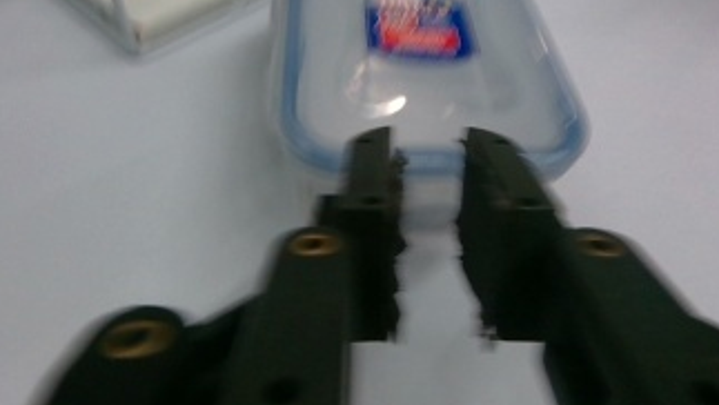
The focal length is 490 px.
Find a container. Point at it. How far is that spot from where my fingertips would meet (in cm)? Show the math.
Where the fingertips would meet: pixel (424, 185), depth ≈ 11.4 cm
Container: pixel (424, 43), depth ≈ 15.6 cm
Forward = object depth − fingertip depth = 15.6 − 11.4 = 4.2 cm
Right of the fingertips ≈ 0.4 cm
Down from the fingertips ≈ -4.3 cm
Distance = √(forward² + right² + down²) = √(4.2² + 0.4² + (-4.3)²) = 6.0 cm
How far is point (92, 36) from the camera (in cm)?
21.7
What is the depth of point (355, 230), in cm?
7.8
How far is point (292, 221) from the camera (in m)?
0.17
